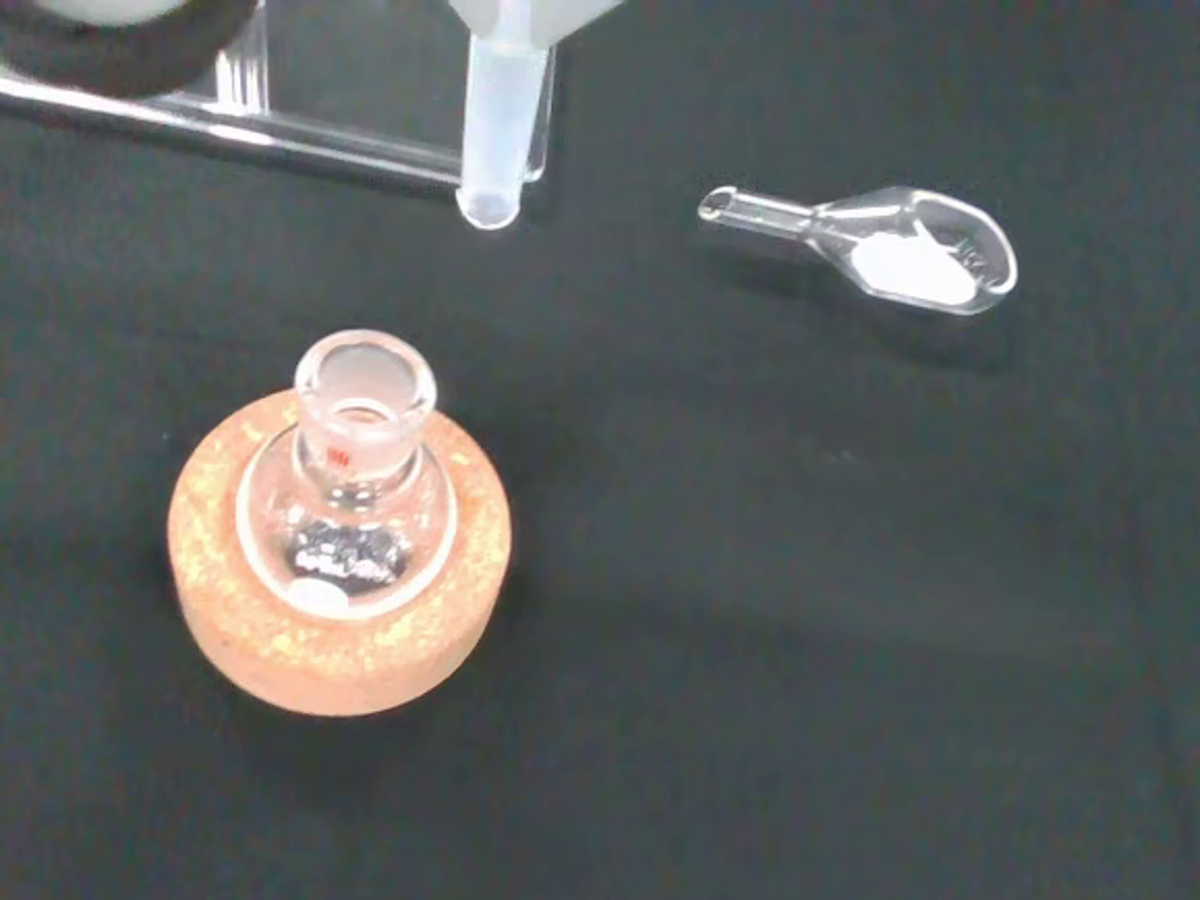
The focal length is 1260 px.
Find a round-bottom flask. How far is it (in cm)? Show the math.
Pixel: (347, 502)
Edges: (274, 437), (455, 528)
Size in pixels = √((455 − 274)² + (528 − 437)²) = 203 px
True size ≈ 4.6 cm
Distance = focal length × true size / size in pixels = 1260 × 4.6 / 203 = 28.6 cm
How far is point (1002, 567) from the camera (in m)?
0.38
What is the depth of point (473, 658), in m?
0.33
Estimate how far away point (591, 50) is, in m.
0.43
